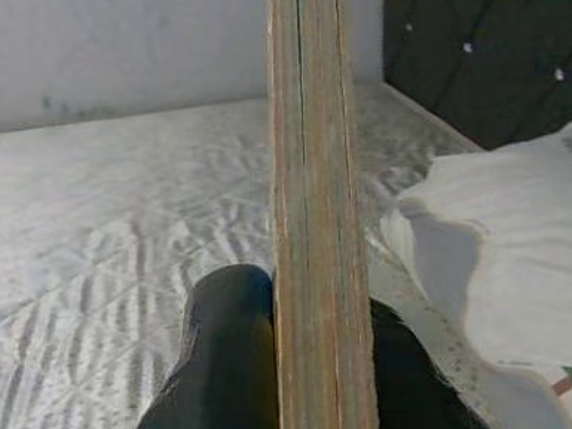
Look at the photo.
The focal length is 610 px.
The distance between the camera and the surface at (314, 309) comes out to 6.7 cm.
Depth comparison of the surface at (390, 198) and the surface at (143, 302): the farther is the surface at (390, 198).
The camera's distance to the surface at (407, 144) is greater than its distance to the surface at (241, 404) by 115.5 cm.
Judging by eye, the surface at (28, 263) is 89.7 cm from the camera.
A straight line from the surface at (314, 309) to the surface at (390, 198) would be 97.3 cm long.
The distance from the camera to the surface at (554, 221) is 59.9 cm.
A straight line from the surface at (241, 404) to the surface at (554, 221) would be 59.7 cm long.
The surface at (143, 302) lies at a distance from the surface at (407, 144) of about 65.8 cm.
